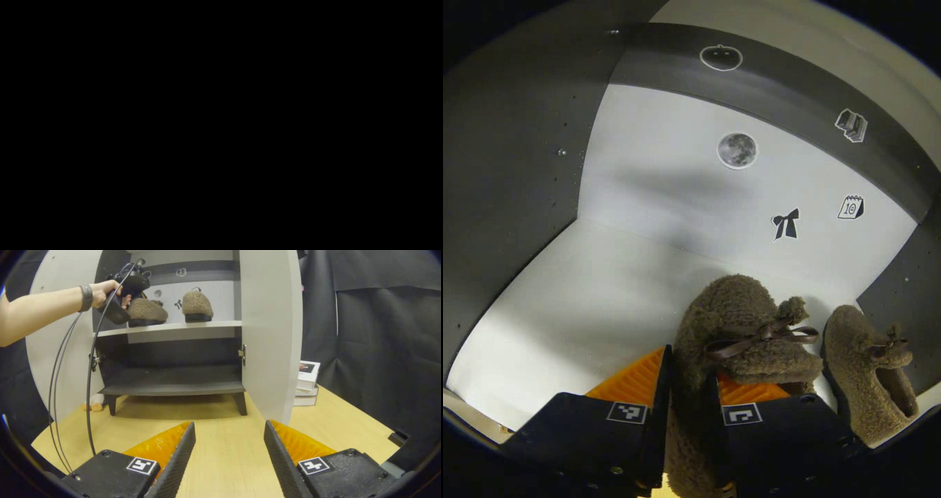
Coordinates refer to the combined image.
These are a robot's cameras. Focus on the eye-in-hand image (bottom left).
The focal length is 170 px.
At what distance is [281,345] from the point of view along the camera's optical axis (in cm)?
21.1

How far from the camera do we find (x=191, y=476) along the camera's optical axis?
28.0 cm

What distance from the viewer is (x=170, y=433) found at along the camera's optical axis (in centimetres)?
13.0

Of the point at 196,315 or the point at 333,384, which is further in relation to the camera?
the point at 333,384

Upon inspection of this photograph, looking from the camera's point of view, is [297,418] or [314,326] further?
[314,326]

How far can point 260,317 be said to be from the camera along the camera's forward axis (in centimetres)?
26.8

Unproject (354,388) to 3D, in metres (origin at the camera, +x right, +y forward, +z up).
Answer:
(0.918, 0.820, -0.141)

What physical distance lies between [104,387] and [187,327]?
363mm

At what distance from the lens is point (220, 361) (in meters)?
0.71

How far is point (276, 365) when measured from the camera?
0.23 metres

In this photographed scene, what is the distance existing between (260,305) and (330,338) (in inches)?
37.49

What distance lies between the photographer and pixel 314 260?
0.70m

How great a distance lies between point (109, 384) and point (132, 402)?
0.494ft

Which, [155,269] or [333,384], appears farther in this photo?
[333,384]

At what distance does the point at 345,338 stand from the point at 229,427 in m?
1.00

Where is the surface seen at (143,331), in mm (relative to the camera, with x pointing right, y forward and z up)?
(-212, 384, 127)

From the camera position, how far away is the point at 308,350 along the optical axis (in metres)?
0.96
